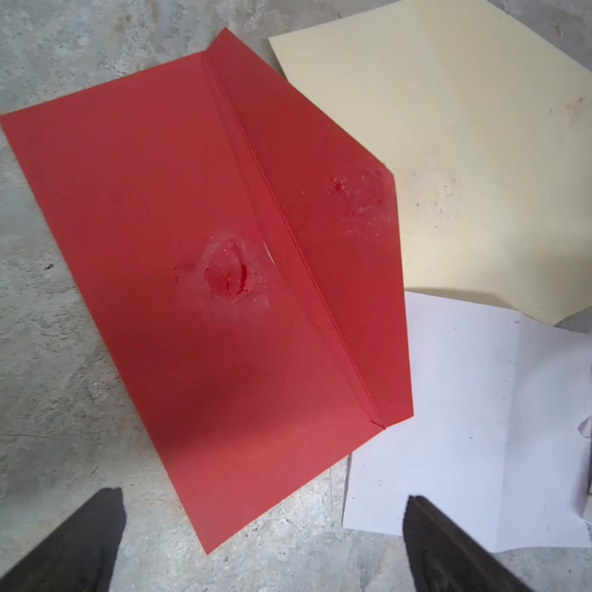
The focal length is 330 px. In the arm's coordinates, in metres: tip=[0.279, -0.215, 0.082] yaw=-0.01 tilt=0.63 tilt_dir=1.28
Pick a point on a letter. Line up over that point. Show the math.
Letter: at (473, 425)
Going straight down, the gripper lands at: (230, 445)
Gap right in the picture ≈ 0.140 m
Gap up in the picture ≈ 0.004 m
Picture right, in the arm's axes = (cos(yaw), sin(yaw)) = (cos(-0.01), sin(-0.01)) = (1.000, -0.010)
Picture up, in the arm's axes = (-sin(yaw), cos(yaw)) = (0.010, 1.000)
Move = gap right × picture right + gap up × picture up = 0.140 × (1.000, -0.010) + 0.004 × (0.010, 1.000) = (0.140, 0.003) m
New position = tip + move = (0.279, -0.215) + (0.140, 0.003) = (0.419, -0.212) m
Length of the move = √(0.140² + 0.003²) = 0.140 m
Lined up already (within 0.02 m)? 0.140 ≥ 0.02, so no
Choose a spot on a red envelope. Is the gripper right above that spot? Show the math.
Red envelope: at (206, 286)
Going straight down, the gripper lands at: (230, 445)
Gap right in the picture ≈ -0.014 m
Gap up in the picture ≈ 0.074 m
Picture right, in the arm's axes = (cos(yaw), sin(yaw)) = (cos(-0.01), sin(-0.01)) = (1.000, -0.010)
Picture up, in the arm's axes = (-sin(yaw), cos(yaw)) = (0.010, 1.000)
Move = gap right × picture right + gap up × picture up = -0.014 × (1.000, -0.010) + 0.074 × (0.010, 1.000) = (-0.013, 0.074) m
New position = tip + move = (0.279, -0.215) + (-0.013, 0.074) = (0.266, -0.141) m
Length of the move = √((-0.013)² + 0.074²) = 0.075 m
Lined up (within 0.02 m)? 0.075 ≥ 0.02, so no
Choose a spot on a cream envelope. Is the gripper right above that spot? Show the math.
Cream envelope: at (499, 169)
Going straight down, the gripper lands at: (230, 445)
Gap right in the picture ≈ 0.172 m
Gap up in the picture ≈ 0.155 m
Picture right, in the arm's axes = (cos(yaw), sin(yaw)) = (cos(-0.01), sin(-0.01)) = (1.000, -0.010)
Picture up, in the arm's axes = (-sin(yaw), cos(yaw)) = (0.010, 1.000)
Move = gap right × picture right + gap up × picture up = 0.172 × (1.000, -0.010) + 0.155 × (0.010, 1.000) = (0.174, 0.153) m
New position = tip + move = (0.279, -0.215) + (0.174, 0.153) = (0.453, -0.062) m
Length of the move = √(0.174² + 0.153²) = 0.232 m
Lined up (within 0.02 m)? 0.232 ≥ 0.02, so no
